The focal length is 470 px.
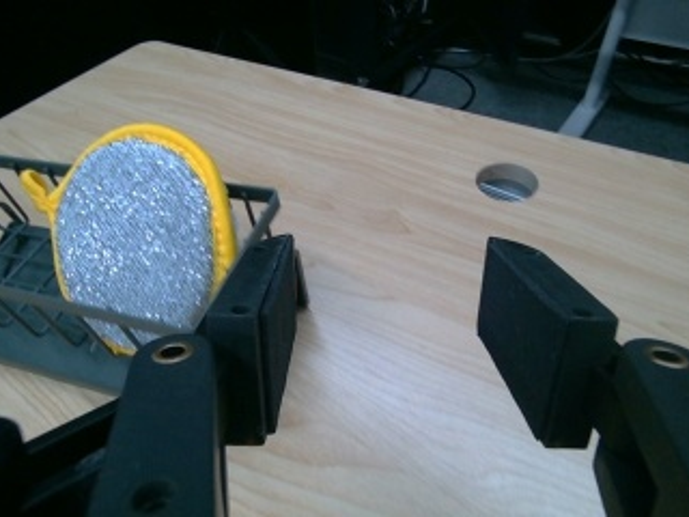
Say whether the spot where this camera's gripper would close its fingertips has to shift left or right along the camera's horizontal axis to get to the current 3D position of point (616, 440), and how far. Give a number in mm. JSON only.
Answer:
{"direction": "right", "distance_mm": 30}

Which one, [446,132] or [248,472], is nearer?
[248,472]

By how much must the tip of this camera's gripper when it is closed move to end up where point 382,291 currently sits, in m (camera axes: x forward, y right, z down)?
(0.207, 0.015, 0.016)

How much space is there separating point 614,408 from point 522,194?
1.142 ft

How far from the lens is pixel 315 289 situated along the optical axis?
0.33 meters

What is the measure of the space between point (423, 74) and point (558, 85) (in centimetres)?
48.7

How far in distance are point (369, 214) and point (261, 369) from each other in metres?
0.30

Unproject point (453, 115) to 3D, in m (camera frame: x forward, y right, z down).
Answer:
(0.455, 0.106, -0.140)

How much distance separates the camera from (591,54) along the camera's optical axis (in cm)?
166.1

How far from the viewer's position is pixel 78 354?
288mm

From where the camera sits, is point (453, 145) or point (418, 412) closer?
point (418, 412)

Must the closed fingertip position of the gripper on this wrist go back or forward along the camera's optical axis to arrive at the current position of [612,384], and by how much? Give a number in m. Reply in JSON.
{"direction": "back", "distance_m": 0.044}

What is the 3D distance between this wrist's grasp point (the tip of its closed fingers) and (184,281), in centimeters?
13.5

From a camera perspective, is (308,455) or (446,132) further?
(446,132)

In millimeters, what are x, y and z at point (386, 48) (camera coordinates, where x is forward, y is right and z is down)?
(1654, 149, -745)

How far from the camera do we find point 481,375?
10.69 inches

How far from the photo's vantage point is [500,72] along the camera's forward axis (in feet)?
5.67

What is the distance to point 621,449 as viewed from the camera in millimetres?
66

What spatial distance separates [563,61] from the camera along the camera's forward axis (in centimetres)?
171.9

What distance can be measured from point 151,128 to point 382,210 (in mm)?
191

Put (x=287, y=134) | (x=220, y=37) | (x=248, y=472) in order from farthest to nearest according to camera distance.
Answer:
(x=220, y=37) → (x=287, y=134) → (x=248, y=472)

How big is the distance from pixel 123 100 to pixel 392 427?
0.49 m

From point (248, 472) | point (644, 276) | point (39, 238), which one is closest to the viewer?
point (248, 472)

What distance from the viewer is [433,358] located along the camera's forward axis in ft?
0.92

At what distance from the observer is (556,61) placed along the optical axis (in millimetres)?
1728

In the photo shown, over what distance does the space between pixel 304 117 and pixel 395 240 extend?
7.81 inches

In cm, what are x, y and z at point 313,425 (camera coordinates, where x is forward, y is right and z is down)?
(26.2, -1.7, 9.3)
